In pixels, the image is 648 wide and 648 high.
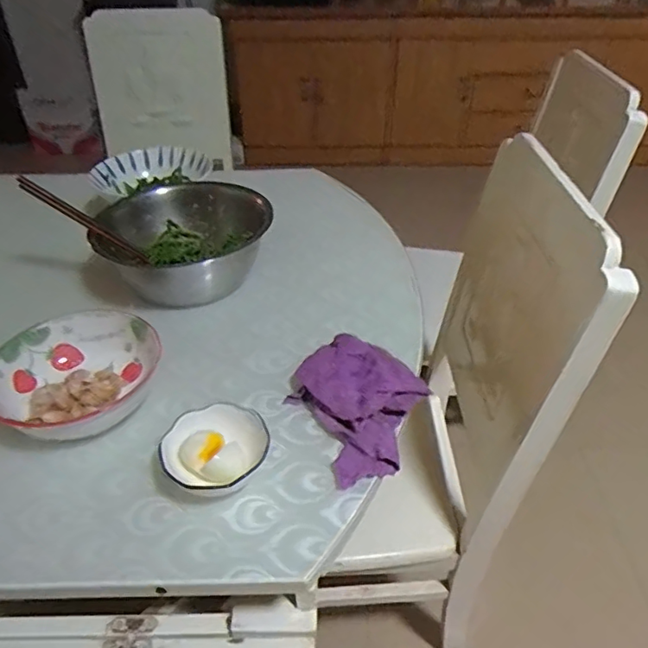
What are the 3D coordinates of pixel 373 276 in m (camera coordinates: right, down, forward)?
(0.072, -0.069, 0.810)

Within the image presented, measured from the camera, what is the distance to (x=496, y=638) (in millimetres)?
1237

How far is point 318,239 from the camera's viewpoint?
2.939 feet

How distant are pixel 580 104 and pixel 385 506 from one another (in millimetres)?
828

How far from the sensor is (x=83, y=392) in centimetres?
59.5

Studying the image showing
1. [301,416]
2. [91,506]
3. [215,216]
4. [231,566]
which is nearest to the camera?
[231,566]

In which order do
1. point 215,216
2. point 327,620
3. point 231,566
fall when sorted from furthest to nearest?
point 327,620 > point 215,216 > point 231,566

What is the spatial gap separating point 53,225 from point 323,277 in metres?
0.408

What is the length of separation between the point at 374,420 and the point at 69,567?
0.303 m

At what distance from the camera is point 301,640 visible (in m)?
0.536

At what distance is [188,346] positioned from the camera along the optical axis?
2.320 ft

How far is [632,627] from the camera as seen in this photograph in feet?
4.007

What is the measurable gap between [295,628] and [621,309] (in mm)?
447

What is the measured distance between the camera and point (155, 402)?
61.8cm

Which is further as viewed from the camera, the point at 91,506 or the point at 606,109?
the point at 606,109

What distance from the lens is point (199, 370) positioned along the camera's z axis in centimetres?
66.4

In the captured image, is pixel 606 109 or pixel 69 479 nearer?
pixel 69 479

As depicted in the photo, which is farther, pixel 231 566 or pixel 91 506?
pixel 91 506

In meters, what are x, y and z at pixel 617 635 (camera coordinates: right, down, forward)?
(0.641, 0.681, 1.216)

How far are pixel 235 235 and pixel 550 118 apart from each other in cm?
74.3

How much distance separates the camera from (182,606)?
0.560 m

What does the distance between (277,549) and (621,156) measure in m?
0.873

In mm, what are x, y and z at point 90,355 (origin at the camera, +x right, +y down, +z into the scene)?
(-281, 38, 670)
